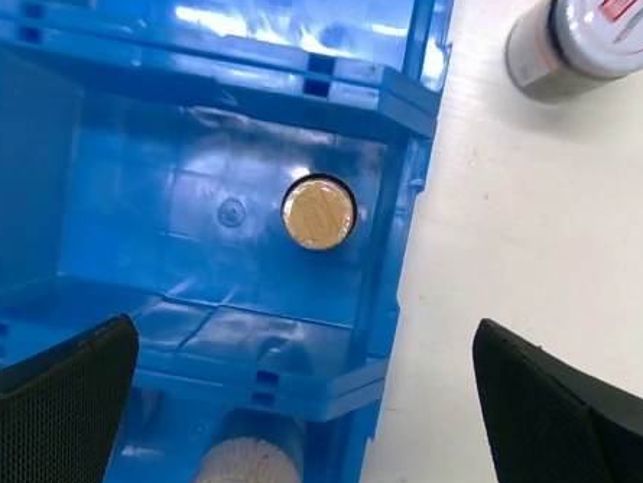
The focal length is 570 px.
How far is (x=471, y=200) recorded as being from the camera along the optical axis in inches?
14.86

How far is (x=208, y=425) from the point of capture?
38.9 cm

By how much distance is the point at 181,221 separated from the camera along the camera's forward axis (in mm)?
380

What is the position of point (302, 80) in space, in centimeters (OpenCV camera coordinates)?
(-0.9, -7.4, 26.4)

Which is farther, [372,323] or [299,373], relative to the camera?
[372,323]

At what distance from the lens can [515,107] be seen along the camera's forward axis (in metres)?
0.372

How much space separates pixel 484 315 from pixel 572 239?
0.078 metres

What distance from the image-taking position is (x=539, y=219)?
378 millimetres

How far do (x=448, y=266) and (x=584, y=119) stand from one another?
131 mm

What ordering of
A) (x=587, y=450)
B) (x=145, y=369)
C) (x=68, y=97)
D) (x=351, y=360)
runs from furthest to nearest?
(x=68, y=97), (x=351, y=360), (x=145, y=369), (x=587, y=450)

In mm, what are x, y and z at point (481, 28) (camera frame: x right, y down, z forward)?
(103, -137, 369)

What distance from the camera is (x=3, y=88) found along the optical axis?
292mm

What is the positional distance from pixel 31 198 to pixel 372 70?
8.41 inches

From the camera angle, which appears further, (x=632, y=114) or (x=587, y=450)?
(x=632, y=114)

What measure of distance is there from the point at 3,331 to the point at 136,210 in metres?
0.127

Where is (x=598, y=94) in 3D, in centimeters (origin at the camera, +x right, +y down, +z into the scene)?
(18.1, -9.6, 37.0)

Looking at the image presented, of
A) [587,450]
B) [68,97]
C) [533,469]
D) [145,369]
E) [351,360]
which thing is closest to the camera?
[587,450]

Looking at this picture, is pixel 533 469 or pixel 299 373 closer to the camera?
pixel 533 469

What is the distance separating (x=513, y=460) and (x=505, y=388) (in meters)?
0.015

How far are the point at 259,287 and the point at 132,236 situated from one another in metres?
0.092

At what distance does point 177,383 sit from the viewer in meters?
0.276

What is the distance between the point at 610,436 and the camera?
0.076 meters

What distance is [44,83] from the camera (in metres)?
0.327
